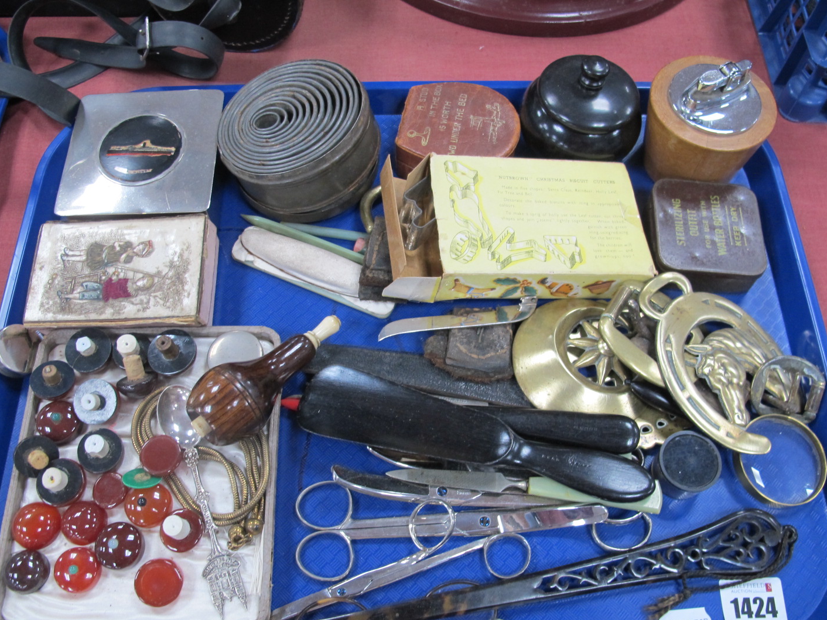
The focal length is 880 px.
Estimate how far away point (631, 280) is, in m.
0.442
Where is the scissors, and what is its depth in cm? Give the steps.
Pixel: (436, 526)
Edges: (298, 545), (604, 514)
Size in pixels = sqrt((604 - 298)^2 + (545 - 514)^2) = 308 px
Actual size ≈ 14.8 cm
Distance = focal length * actual size / size in pixels = 880 * 14.8 / 308 = 42.3 cm
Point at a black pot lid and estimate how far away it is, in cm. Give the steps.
Pixel: (588, 93)
Edges: (538, 81), (639, 107)
Size in pixels = sqrt((639 - 538)^2 + (107 - 81)^2) = 104 px
Actual size ≈ 5.5 cm
Distance = focal length * actual size / size in pixels = 880 * 5.5 / 104 = 46.5 cm
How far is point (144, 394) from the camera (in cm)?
44.0
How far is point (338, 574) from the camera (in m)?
0.427
